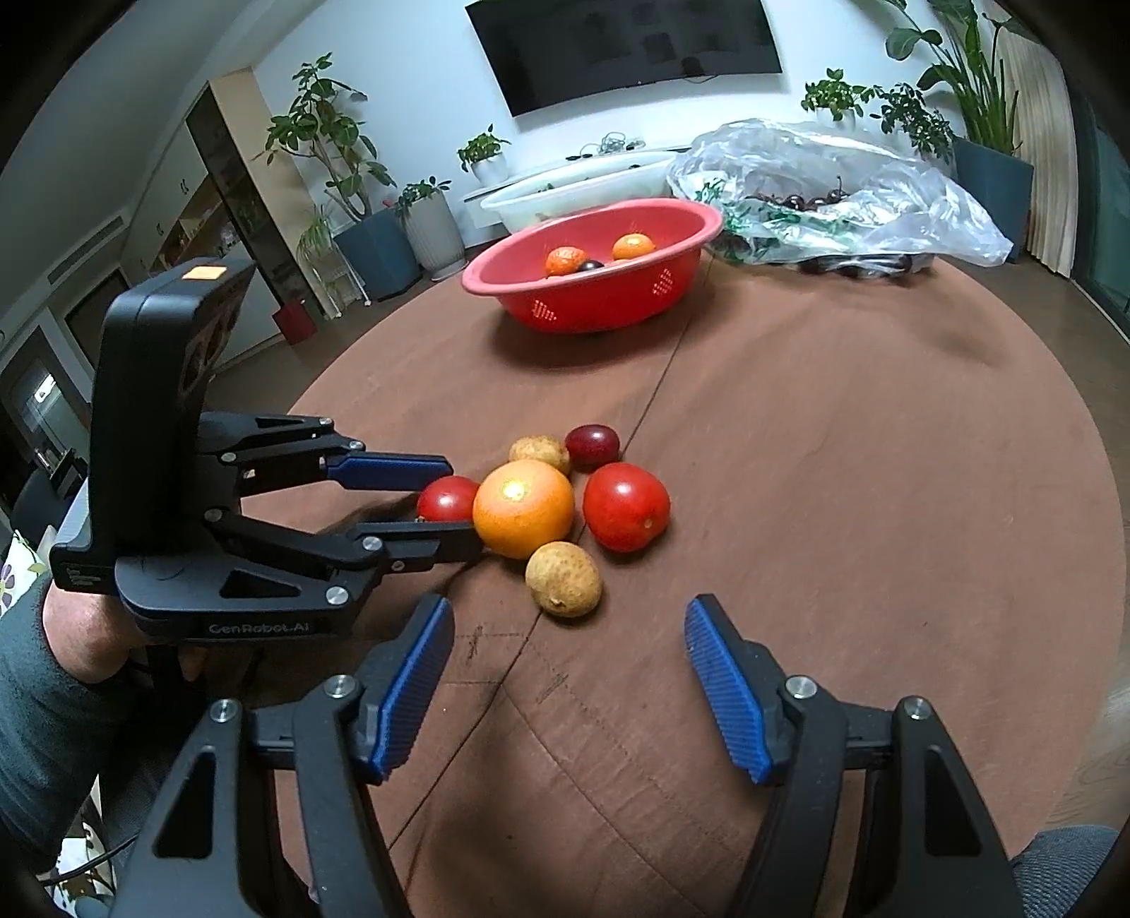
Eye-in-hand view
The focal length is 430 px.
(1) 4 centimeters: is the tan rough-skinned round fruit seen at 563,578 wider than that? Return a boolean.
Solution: False
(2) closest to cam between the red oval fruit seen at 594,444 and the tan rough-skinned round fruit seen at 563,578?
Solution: The tan rough-skinned round fruit is closer.
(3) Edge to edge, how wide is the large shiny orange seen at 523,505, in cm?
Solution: It measures about 3.8 centimeters.
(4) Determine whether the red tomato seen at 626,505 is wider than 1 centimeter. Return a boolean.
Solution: True
